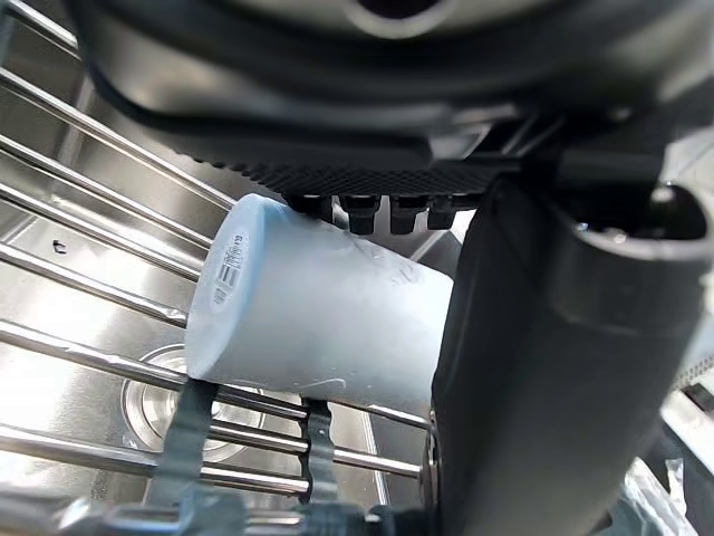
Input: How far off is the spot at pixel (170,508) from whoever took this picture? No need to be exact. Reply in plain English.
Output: The z-distance from the camera to the spot at pixel (170,508) is 8 cm.
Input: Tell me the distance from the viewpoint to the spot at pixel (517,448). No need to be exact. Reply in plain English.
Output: Relative to the camera, the spot at pixel (517,448) sits at a depth of 5 cm.
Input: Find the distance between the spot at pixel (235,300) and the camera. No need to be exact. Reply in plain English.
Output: The estimated depth of the spot at pixel (235,300) from the camera is 10 cm.
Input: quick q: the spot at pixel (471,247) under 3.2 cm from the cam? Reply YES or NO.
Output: NO
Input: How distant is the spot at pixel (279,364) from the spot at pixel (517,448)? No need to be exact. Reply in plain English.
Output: As the crow flies, the spot at pixel (517,448) to the spot at pixel (279,364) is 7 cm.
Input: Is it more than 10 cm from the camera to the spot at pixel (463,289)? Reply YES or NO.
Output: NO
